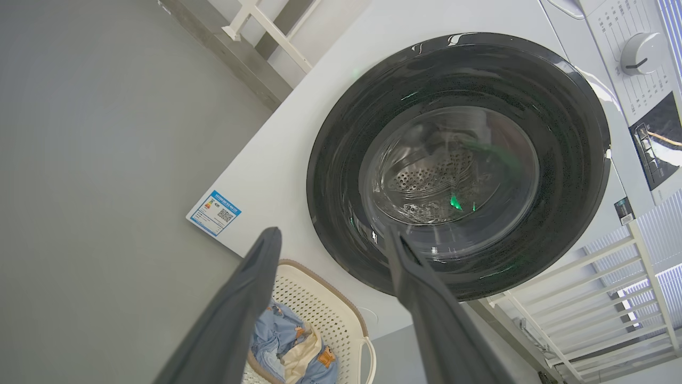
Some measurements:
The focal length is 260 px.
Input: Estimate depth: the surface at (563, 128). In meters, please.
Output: Maybe 0.356 m.
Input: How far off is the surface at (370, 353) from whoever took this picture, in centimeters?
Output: Somewhere near 53.7 cm.
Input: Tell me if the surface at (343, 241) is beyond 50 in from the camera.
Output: No.
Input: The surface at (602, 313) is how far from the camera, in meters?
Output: 1.624 m, roughly.
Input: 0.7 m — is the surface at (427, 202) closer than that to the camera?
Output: Yes.
